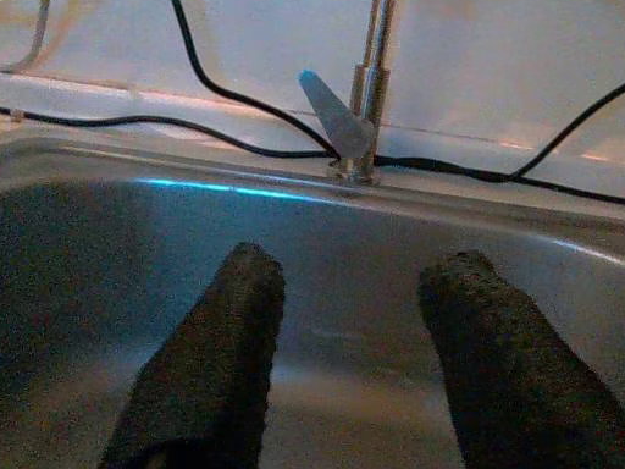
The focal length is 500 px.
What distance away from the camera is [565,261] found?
34.3 centimetres

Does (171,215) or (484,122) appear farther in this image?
(484,122)

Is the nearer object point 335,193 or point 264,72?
point 335,193

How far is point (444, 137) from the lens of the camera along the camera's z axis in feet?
1.422

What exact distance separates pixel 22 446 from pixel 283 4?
0.372m

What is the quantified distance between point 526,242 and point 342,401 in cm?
18.9

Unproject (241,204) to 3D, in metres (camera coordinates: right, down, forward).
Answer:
(-0.052, -0.022, 0.362)

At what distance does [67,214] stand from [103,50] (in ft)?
0.545

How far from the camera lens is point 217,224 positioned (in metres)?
0.366

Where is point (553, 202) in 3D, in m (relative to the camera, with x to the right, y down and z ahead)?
(0.203, -0.027, 0.408)

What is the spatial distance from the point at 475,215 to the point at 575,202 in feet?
0.380

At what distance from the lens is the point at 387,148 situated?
437 millimetres

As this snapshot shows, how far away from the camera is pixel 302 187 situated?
0.371 meters

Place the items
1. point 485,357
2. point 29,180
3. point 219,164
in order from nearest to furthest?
point 485,357, point 29,180, point 219,164

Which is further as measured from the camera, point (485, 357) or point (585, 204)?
point (585, 204)

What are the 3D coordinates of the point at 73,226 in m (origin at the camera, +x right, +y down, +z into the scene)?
(-0.164, -0.005, 0.339)

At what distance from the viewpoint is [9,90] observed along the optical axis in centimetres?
42.8

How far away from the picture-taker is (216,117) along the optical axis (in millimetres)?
427

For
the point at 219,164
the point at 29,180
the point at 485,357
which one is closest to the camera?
the point at 485,357

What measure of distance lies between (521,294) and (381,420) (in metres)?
0.341

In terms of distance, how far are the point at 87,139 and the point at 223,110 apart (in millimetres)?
114

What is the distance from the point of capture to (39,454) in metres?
0.331

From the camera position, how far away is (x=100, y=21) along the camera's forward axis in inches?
16.07
